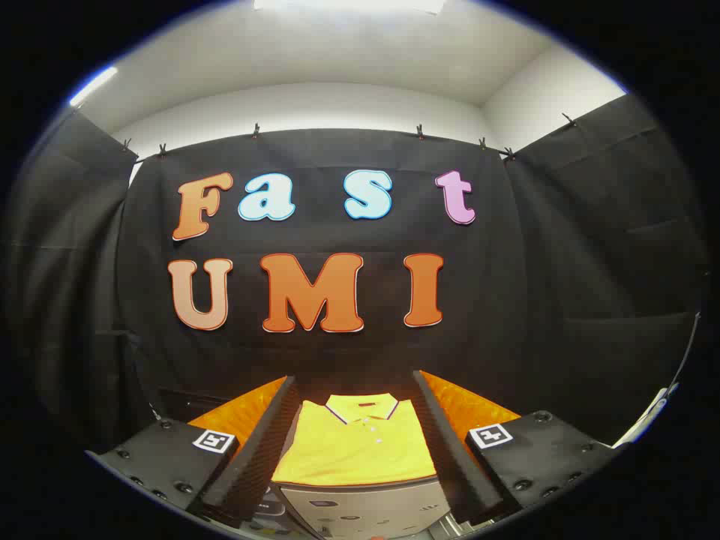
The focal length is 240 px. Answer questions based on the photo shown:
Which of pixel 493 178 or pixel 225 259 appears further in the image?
pixel 493 178

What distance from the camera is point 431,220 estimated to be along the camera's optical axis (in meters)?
0.960

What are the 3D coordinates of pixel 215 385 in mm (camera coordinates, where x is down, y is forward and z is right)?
(570, 789, -623)

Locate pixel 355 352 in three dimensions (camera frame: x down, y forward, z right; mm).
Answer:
(361, 870, -14)

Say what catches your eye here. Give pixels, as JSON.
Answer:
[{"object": "washing machine", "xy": [366, 510]}, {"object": "white strip", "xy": [646, 419]}, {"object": "folded yellow polo shirt", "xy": [358, 442]}]

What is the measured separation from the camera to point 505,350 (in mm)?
899

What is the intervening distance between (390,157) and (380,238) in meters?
0.484

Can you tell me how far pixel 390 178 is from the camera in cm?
98.7

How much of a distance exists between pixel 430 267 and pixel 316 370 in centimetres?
64.0

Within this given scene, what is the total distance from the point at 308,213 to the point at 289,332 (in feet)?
1.741

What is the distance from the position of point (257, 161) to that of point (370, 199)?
1.847 feet

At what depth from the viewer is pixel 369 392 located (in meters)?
0.861

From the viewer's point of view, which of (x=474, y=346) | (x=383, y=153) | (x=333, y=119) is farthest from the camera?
(x=333, y=119)

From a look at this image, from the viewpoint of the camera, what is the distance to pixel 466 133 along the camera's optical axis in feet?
4.221

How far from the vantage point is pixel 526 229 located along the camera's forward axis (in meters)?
0.978

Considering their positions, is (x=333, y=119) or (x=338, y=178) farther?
(x=333, y=119)

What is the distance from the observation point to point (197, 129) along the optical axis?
103.4cm

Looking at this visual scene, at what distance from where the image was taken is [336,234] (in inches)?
35.70
